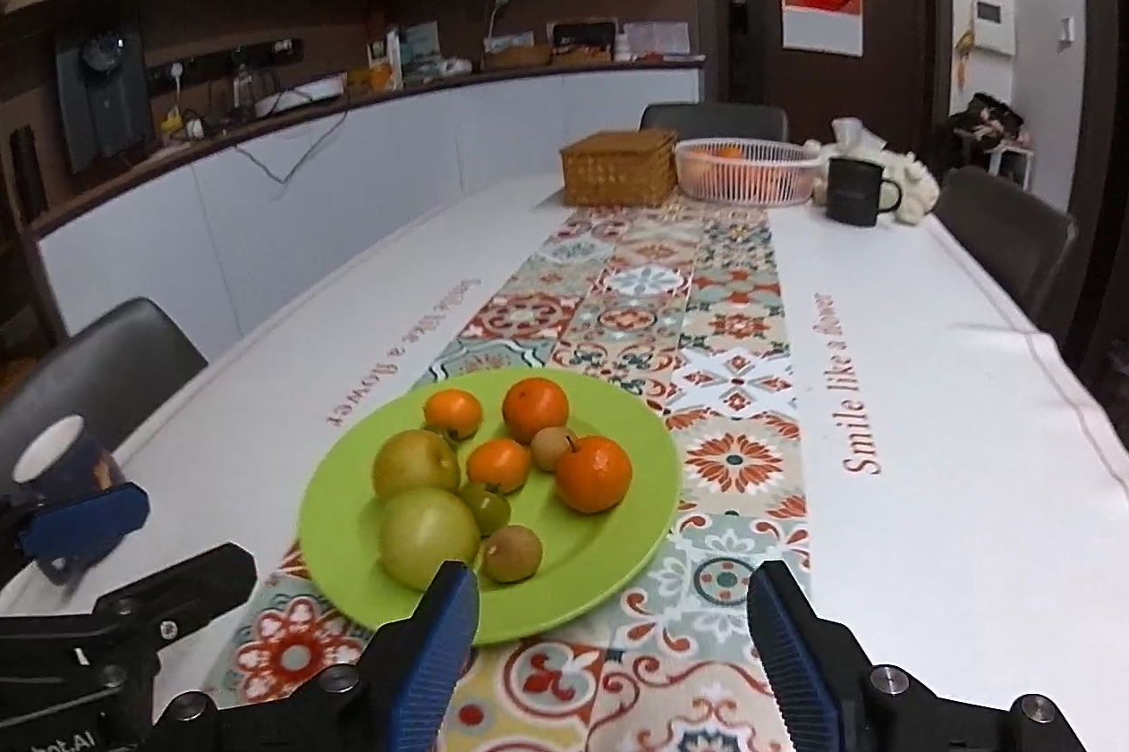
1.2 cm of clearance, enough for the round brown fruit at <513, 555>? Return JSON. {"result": false}
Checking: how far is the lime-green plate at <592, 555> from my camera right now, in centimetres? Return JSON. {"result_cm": 25.7}
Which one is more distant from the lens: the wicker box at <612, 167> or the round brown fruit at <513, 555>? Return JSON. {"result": "wicker box"}
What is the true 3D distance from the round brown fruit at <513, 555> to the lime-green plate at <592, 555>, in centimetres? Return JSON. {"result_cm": 3.8}
